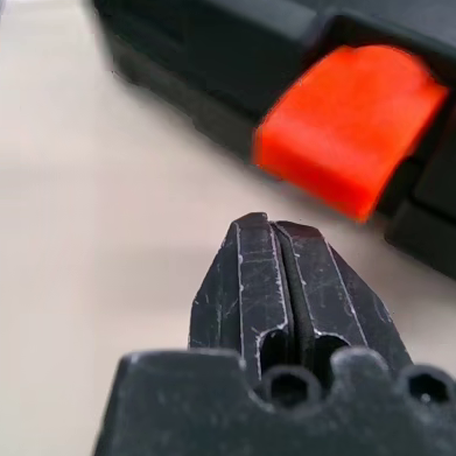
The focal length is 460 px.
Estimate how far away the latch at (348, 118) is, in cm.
9.9
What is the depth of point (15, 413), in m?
0.111
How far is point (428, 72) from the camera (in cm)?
10.6
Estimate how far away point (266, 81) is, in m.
0.126
